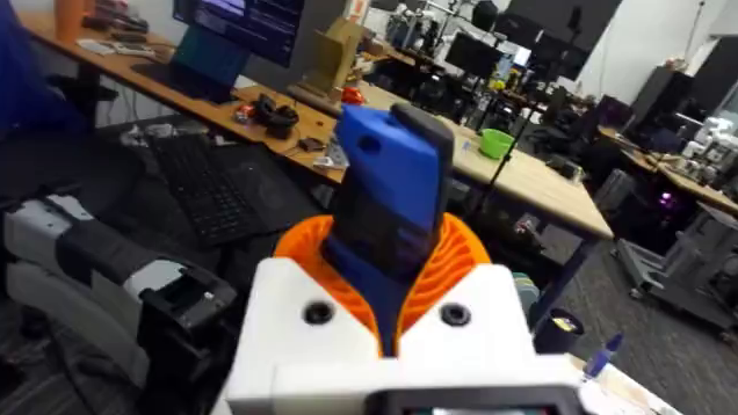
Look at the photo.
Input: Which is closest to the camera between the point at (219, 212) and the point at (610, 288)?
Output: point at (219, 212)
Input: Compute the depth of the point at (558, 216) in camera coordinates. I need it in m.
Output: 2.15
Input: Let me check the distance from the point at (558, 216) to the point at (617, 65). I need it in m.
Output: 5.62
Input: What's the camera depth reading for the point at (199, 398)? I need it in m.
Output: 0.40
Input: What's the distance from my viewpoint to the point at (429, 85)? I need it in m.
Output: 2.87
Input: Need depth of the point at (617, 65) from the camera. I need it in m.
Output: 6.43
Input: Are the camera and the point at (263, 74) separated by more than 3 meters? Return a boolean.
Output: false
